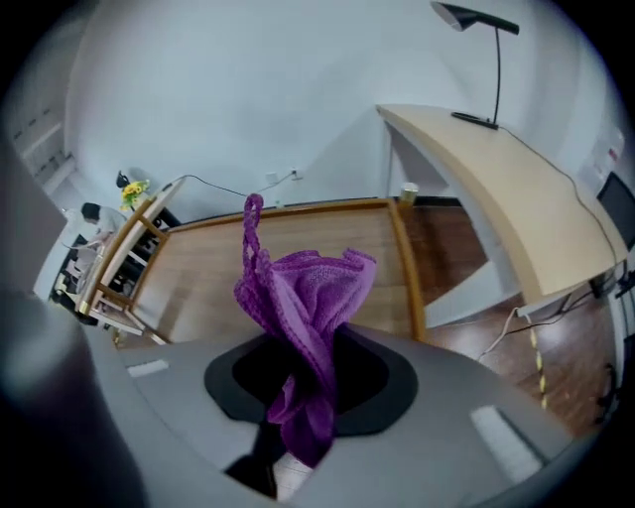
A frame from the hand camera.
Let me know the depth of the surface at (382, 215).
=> 22.9 cm.
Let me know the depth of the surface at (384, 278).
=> 17.3 cm.
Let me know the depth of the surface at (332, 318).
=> 8.9 cm.
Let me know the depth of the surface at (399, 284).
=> 16.4 cm.
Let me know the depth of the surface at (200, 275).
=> 24.4 cm.
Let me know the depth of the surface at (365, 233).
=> 21.7 cm.
